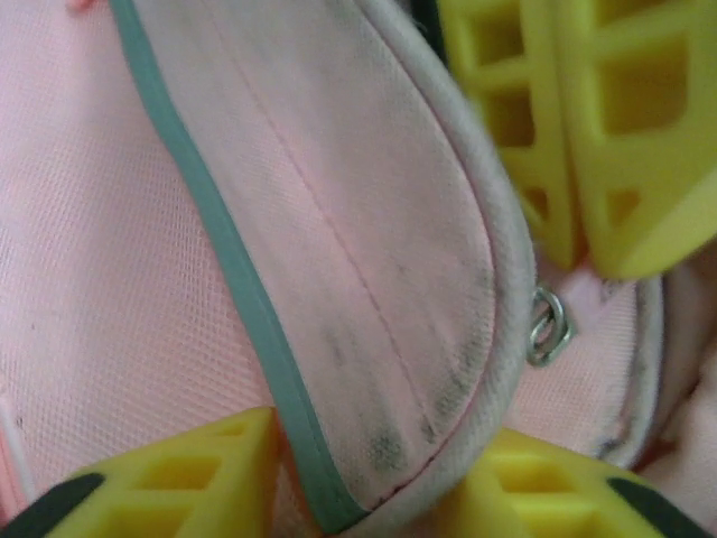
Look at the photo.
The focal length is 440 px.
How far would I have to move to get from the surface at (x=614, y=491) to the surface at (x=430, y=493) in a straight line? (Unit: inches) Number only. 1.0
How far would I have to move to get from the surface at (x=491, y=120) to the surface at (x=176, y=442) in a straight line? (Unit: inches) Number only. 3.0
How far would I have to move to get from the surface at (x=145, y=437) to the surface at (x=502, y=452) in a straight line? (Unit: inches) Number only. 2.9
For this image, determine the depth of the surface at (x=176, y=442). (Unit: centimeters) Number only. 7.5
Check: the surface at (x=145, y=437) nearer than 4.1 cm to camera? no
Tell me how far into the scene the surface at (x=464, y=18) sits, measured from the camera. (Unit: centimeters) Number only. 6.7
